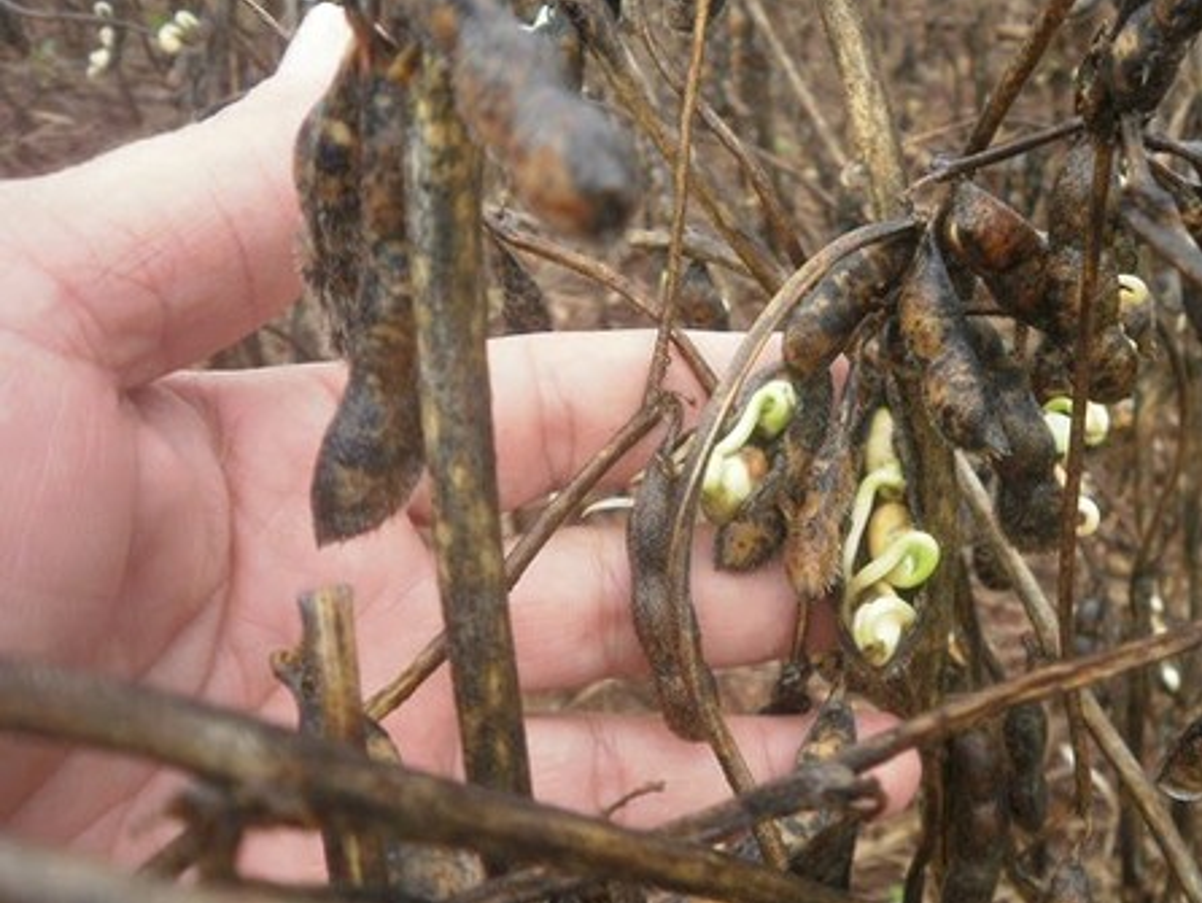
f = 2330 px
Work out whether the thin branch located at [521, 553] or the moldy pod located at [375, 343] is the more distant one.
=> It's the thin branch.
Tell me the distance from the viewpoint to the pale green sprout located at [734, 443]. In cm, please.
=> Estimated at 26.5 cm.
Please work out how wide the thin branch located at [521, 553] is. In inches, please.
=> roughly 0.1 in
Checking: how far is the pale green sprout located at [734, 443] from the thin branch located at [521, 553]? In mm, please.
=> About 29 mm, straight-line.
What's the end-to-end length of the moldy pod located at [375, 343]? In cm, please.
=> It's 4.2 cm long.
